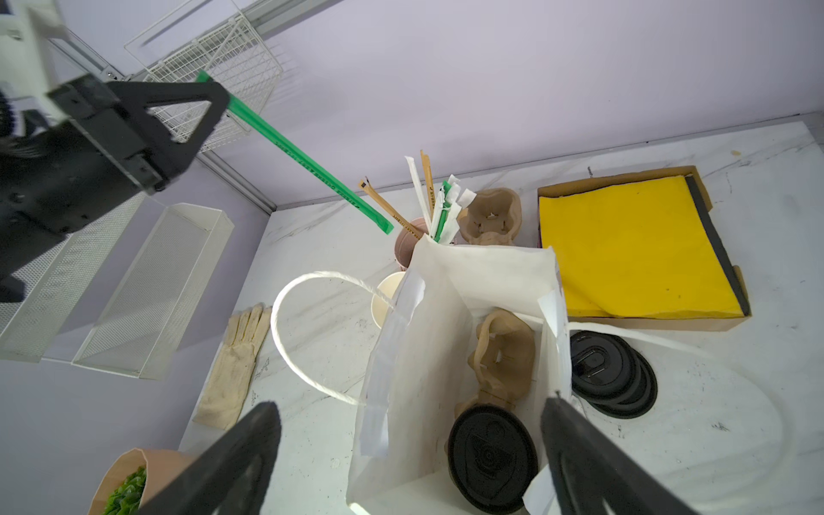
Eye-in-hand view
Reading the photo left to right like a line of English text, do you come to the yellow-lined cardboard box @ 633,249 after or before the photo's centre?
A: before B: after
B
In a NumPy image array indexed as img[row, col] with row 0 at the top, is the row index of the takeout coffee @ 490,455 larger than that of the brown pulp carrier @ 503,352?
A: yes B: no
A
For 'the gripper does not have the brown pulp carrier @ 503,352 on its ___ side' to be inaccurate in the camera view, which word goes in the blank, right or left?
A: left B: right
B
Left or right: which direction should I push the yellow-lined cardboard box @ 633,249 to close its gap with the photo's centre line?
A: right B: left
B
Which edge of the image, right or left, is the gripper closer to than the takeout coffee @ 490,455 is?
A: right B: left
B
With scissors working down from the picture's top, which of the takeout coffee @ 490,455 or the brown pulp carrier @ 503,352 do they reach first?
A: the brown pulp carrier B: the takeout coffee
A
